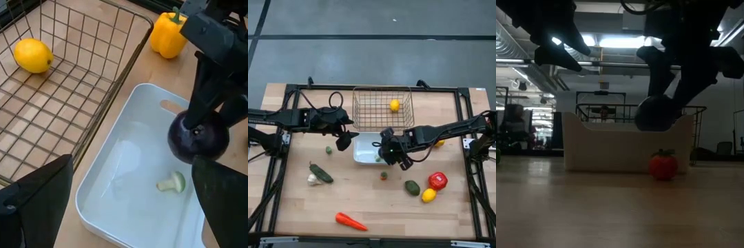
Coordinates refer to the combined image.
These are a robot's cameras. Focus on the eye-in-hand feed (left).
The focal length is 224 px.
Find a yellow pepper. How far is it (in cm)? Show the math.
Position in the image: (167, 34)
Opposite edges: (155, 22), (186, 43)
Span in pixels = √((186 − 155)² + (43 − 22)²) = 37 px
Physical span ≈ 7.1 cm
Distance from the camera = focal length × physical span ÷ span in pixels = 224 × 7.1 ÷ 37 = 43.0 cm
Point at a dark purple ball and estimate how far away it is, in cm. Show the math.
Position in the image: (198, 136)
Opposite edges: (168, 137), (229, 137)
Span in pixels = 229 − 168 = 61 px
Physical span ≈ 6.7 cm
Distance from the camera = focal length × physical span ÷ span in pixels = 224 × 6.7 ÷ 61 = 24.6 cm
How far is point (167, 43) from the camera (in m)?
0.427
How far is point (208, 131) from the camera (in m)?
0.246
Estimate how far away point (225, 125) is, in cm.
25.2
